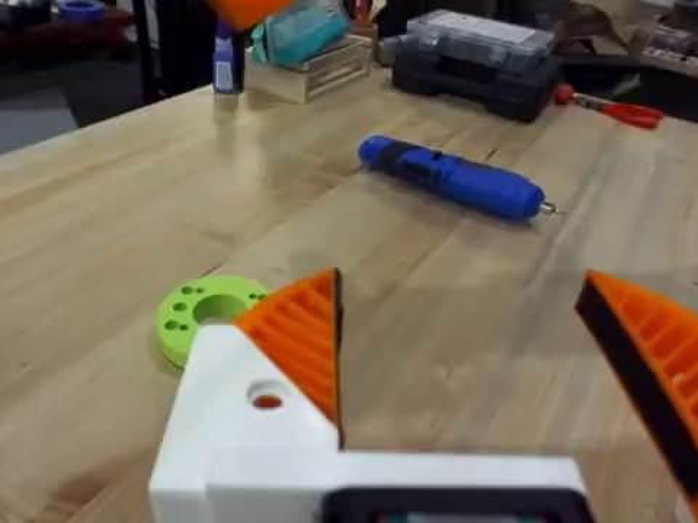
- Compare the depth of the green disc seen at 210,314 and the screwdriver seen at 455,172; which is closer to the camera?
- The green disc.
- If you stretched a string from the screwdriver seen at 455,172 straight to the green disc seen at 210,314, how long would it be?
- Approximately 29.8 cm.
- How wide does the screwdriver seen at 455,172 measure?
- Approximately 4.7 cm.
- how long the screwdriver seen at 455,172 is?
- Approximately 22.3 cm.
